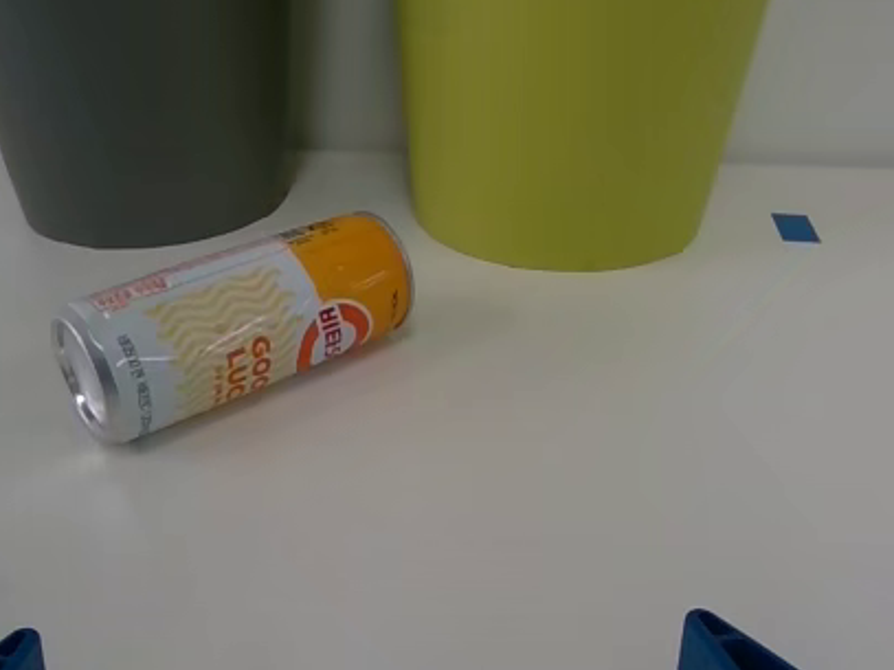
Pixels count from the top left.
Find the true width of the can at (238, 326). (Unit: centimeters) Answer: 5.4cm
